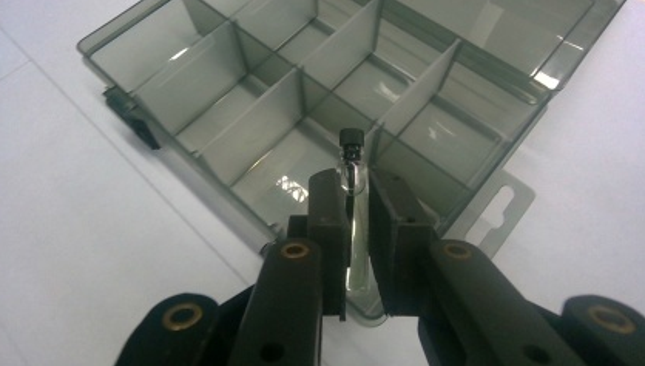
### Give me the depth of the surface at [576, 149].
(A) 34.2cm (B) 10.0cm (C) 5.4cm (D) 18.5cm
D

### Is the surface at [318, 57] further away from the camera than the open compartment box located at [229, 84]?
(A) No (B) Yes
A

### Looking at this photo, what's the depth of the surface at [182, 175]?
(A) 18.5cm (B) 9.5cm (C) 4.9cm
A

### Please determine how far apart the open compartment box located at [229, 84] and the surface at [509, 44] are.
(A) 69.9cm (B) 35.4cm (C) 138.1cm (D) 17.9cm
D

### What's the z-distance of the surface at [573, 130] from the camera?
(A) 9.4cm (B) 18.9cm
B

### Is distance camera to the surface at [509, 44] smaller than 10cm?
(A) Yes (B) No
B

